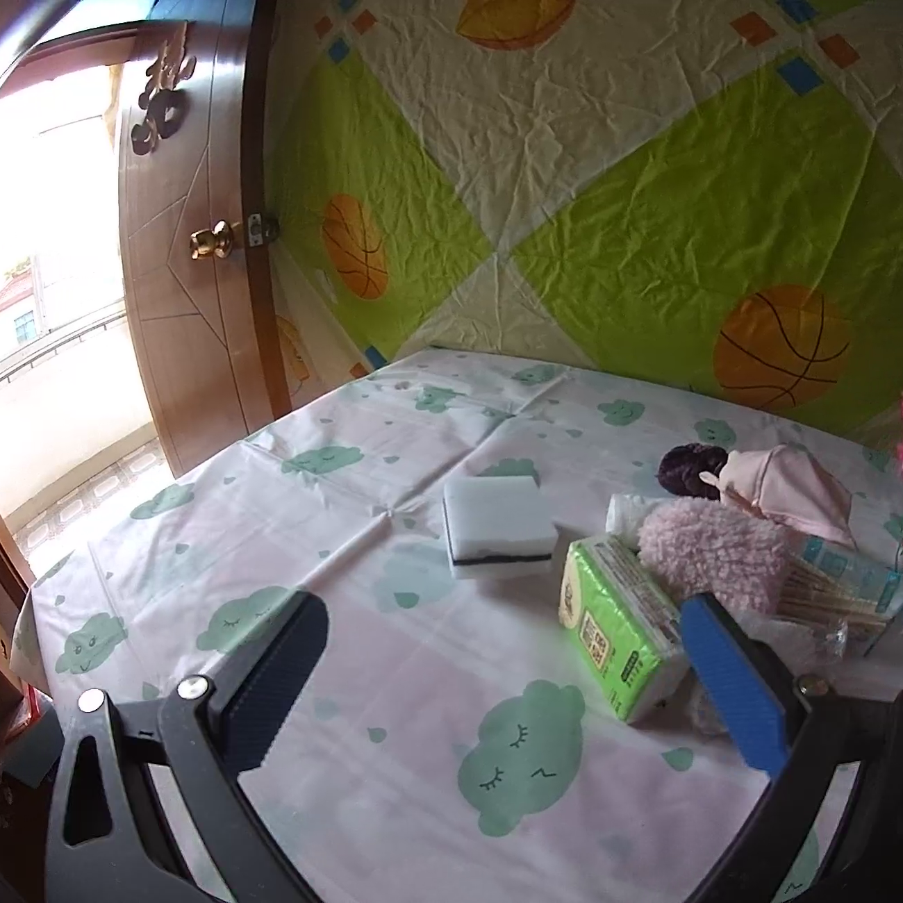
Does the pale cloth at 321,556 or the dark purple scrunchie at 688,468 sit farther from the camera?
In terms of distance to the camera, between the pale cloth at 321,556 and the dark purple scrunchie at 688,468 the larger belongs to the dark purple scrunchie.

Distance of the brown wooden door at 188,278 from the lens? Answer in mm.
The brown wooden door at 188,278 sits 602 millimetres from the camera.

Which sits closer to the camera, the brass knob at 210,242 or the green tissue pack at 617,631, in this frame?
Between the brass knob at 210,242 and the green tissue pack at 617,631, the one more in the foreground is the green tissue pack.

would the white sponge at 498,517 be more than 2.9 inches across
no

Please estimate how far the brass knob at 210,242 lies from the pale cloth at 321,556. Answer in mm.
A straight line from the brass knob at 210,242 to the pale cloth at 321,556 would be 614 millimetres long.

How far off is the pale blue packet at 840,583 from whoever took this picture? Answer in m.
Relative to the camera, the pale blue packet at 840,583 sits at a depth of 0.15 metres.

